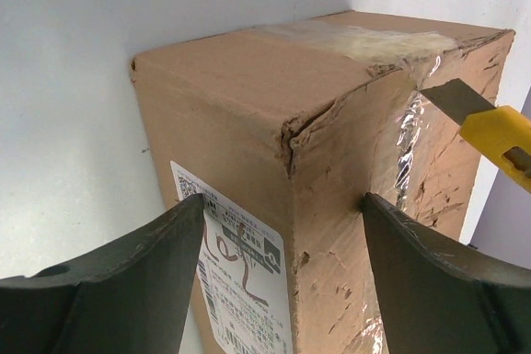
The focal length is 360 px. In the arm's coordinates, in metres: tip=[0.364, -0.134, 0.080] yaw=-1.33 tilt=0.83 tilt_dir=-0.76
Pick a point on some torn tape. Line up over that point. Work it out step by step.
Torn tape: pixel (375, 41)
Spot straight below the gripper: (282, 192)
Gap right in the picture: about 0.058 m
Gap up in the picture: about 0.054 m
Picture right, in the arm's axes = (cos(yaw), sin(yaw)) = (cos(-1.33), sin(-1.33)) = (0.238, -0.971)
Picture up, in the arm's axes = (-sin(yaw), cos(yaw)) = (0.971, 0.238)
Move = gap right * picture right + gap up * picture up = 0.058 * (0.238, -0.971) + 0.054 * (0.971, 0.238) = (0.066, -0.043) m
Target = tip + move = (0.364, -0.134) + (0.066, -0.043) = (0.430, -0.177) m
Length of the move = sqrt(0.066^2 + (-0.043)^2) = 0.079 m
Lined up to begin with (within 0.02 m)? 0.079 >= 0.02, so no
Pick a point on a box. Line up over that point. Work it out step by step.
Box: pixel (238, 111)
Spot straight below the gripper: (282, 192)
Gap right in the picture: about -0.026 m
Gap up in the picture: about 0.045 m
Picture right, in the arm's axes = (cos(yaw), sin(yaw)) = (cos(-1.33), sin(-1.33)) = (0.238, -0.971)
Picture up, in the arm's axes = (-sin(yaw), cos(yaw)) = (0.971, 0.238)
Move = gap right * picture right + gap up * picture up = -0.026 * (0.238, -0.971) + 0.045 * (0.971, 0.238) = (0.038, 0.036) m
Target = tip + move = (0.364, -0.134) + (0.038, 0.036) = (0.402, -0.098) m
Length of the move = sqrt(0.038^2 + 0.036^2) = 0.052 m
Lined up to begin with (within 0.02 m)? 0.052 >= 0.02, so no
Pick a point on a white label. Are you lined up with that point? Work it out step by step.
White label: pixel (238, 267)
Spot straight below the gripper: (282, 192)
Gap right in the picture: about -0.024 m
Gap up in the picture: about -0.027 m
Picture right, in the arm's axes = (cos(yaw), sin(yaw)) = (cos(-1.33), sin(-1.33)) = (0.238, -0.971)
Picture up, in the arm's axes = (-sin(yaw), cos(yaw)) = (0.971, 0.238)
Move = gap right * picture right + gap up * picture up = -0.024 * (0.238, -0.971) + (-0.027) * (0.971, 0.238) = (-0.032, 0.017) m
Target = tip + move = (0.364, -0.134) + (-0.032, 0.017) = (0.332, -0.117) m
Length of the move = sqrt((-0.032)^2 + 0.017^2) = 0.036 m
Lined up (within 0.02 m)? 0.036 >= 0.02, so no
